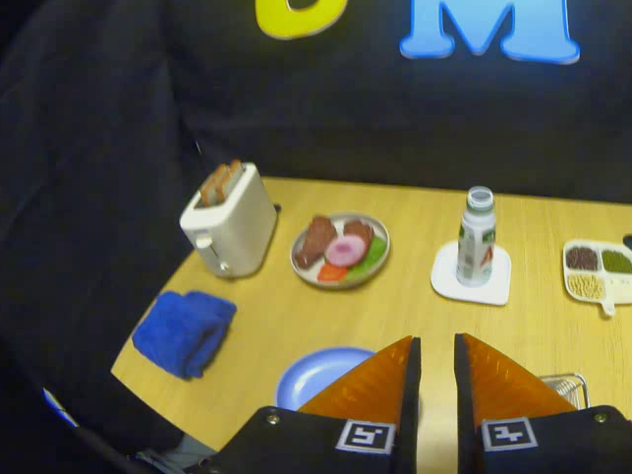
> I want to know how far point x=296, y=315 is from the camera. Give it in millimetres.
About 578 mm.
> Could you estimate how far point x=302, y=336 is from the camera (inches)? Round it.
About 21 in.
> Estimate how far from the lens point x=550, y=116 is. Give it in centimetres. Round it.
About 46 cm.
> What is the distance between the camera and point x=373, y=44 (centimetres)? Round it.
About 55 cm.
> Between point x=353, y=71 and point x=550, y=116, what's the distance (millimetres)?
About 435 mm.
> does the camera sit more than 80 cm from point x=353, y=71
No.
